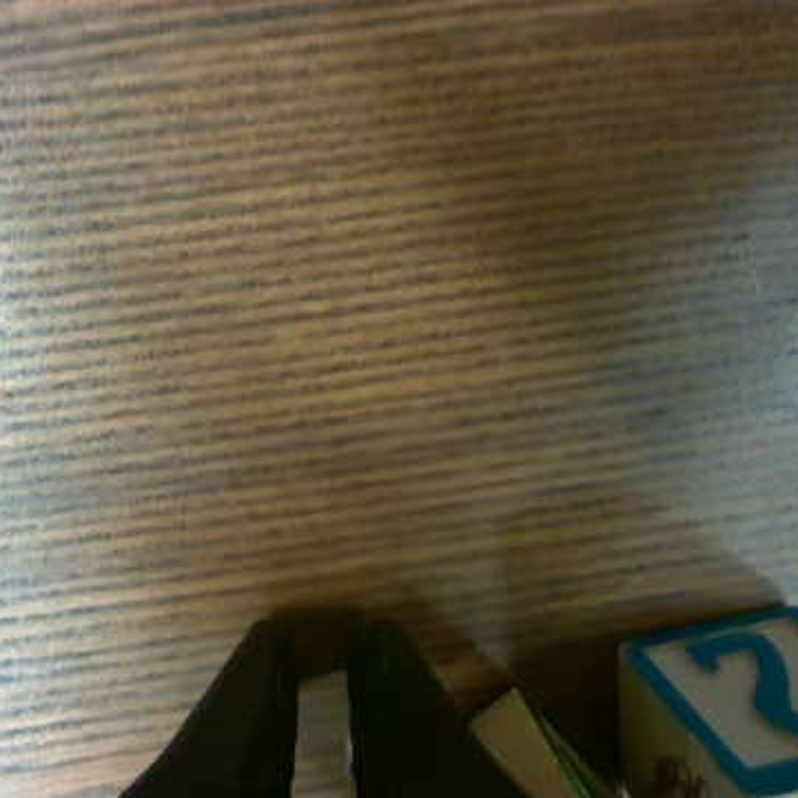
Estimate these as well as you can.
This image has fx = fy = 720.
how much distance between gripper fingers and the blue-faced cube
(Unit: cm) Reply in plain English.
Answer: The blue-faced cube lies roughly 5.5 cm from the fingertips.
